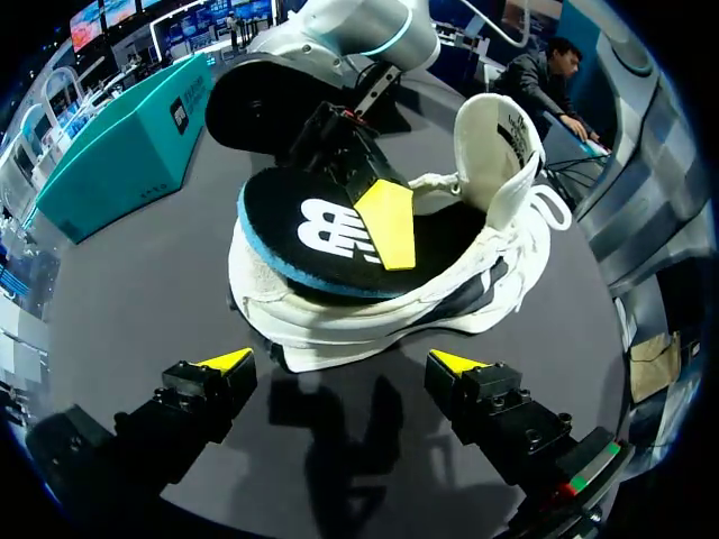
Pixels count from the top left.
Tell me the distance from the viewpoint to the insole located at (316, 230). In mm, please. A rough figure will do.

The insole located at (316, 230) sits 89 mm from the camera.

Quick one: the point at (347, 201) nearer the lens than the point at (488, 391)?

no

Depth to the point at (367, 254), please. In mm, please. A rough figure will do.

The depth of the point at (367, 254) is 100 mm.

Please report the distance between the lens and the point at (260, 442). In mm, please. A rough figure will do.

The point at (260, 442) lies at roughly 142 mm from the camera.

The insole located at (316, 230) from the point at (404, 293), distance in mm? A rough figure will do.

The direct distance between the insole located at (316, 230) and the point at (404, 293) works out to 45 mm.

